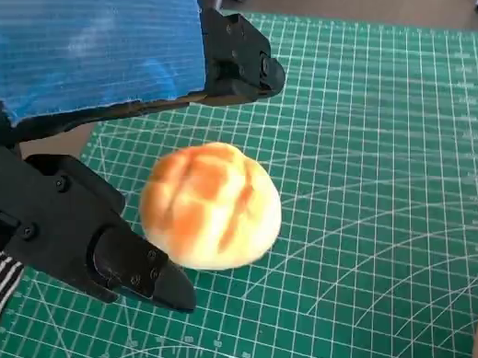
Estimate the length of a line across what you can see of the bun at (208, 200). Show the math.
Actual size ≈ 6.7 cm
Opposite edges: (199, 145), (221, 269)
Size in the image = √((221 − 199)² + (269 − 145)²) = 126 px
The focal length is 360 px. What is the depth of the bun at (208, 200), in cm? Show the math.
Depth = focal length × actual size / size in the image = 360 × 6.7 / 126 = 19.1 cm
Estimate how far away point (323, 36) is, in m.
0.290
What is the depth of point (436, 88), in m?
0.254
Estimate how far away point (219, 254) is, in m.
0.180
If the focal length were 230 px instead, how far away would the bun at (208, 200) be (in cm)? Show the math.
Depth = focal length × actual size / size in the image = 230 × 6.7 / 126 = 12.2 cm
